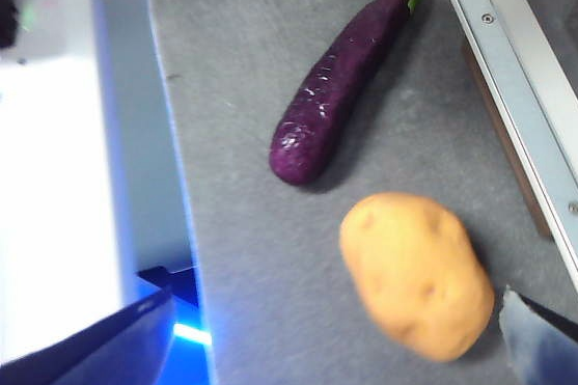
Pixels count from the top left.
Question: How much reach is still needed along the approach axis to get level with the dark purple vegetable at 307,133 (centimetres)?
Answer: 15.3 centimetres

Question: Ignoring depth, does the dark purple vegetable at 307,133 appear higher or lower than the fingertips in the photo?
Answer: Higher

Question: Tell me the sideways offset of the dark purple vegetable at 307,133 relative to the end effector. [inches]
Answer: Left: 0.7 inches

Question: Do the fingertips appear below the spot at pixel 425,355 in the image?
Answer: No

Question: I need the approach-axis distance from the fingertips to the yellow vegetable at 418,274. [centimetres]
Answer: 7.9 centimetres

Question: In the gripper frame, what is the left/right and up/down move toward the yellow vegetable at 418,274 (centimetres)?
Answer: Right: 3.7 centimetres; down: 3.6 centimetres

